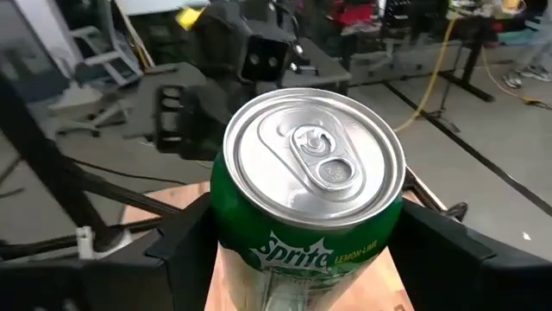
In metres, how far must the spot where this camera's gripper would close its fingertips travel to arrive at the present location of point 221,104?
0.123

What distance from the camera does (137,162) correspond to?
221.2 centimetres

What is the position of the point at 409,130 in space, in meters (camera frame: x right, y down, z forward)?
(1.085, -0.204, 2.365)

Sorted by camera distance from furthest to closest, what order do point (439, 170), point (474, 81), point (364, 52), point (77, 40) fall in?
point (364, 52) → point (474, 81) → point (77, 40) → point (439, 170)

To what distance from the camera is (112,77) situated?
7.637 feet

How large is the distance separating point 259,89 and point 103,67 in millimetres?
2560

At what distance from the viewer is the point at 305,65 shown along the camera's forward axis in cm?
99.8

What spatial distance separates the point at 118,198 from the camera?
0.522 m

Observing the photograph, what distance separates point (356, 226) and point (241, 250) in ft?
0.112

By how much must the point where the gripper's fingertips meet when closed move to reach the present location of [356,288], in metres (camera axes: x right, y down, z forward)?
(0.130, 0.230, 0.411)

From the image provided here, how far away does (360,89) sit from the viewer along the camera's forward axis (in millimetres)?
3009

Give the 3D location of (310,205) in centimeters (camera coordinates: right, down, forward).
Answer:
(0.8, 1.3, 7.1)

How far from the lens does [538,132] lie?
88.62 inches

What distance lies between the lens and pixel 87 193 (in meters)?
0.540

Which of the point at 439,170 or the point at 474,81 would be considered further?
the point at 474,81

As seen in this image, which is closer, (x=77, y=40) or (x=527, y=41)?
(x=77, y=40)

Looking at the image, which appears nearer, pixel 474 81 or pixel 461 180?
pixel 461 180

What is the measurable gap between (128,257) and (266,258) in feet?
0.115

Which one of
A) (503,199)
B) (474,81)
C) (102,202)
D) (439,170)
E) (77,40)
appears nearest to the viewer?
(102,202)

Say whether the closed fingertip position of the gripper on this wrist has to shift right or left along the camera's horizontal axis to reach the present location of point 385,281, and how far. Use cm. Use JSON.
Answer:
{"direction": "right", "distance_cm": 18.8}

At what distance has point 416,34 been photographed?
6.778 ft

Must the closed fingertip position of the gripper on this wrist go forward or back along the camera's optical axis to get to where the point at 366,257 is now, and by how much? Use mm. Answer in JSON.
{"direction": "back", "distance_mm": 29}

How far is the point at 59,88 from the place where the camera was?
2325 millimetres

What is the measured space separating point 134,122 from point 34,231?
4.704 ft

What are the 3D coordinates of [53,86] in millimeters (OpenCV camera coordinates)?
(-1914, -572, 2323)

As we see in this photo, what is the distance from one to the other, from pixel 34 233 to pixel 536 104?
162.61 inches
